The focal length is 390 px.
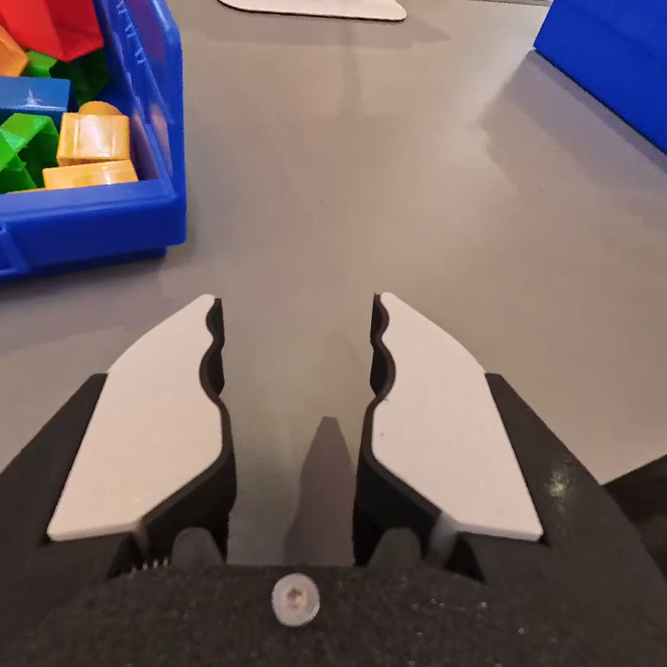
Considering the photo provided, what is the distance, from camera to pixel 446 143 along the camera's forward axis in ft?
1.069

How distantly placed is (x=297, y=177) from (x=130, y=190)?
133 mm

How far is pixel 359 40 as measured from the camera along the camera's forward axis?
406mm

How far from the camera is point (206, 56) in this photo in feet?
1.053

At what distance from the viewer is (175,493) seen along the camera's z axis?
0.064m

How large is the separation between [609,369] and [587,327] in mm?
27

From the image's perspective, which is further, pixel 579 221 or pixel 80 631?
pixel 579 221

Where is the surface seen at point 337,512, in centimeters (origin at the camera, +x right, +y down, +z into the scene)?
(0.1, 6.8, 15.1)

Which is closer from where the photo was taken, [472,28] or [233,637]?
[233,637]

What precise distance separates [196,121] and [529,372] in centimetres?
26.6

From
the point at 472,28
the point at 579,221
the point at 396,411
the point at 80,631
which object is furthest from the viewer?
the point at 472,28

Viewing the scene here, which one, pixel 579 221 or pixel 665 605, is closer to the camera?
pixel 665 605

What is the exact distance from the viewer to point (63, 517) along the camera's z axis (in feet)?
0.194

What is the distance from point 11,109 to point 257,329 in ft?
0.543

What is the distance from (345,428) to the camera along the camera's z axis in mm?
170

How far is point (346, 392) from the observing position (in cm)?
18.0

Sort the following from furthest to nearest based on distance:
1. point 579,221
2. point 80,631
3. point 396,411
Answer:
point 579,221 > point 396,411 > point 80,631

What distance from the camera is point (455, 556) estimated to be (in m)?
0.065

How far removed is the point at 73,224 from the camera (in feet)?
0.459

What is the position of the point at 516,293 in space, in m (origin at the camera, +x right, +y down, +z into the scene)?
(0.107, -0.024, 0.243)

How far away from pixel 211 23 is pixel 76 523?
17.55 inches

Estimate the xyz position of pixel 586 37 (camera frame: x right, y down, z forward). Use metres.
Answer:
(0.266, -0.314, 0.437)

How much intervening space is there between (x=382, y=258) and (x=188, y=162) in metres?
0.137
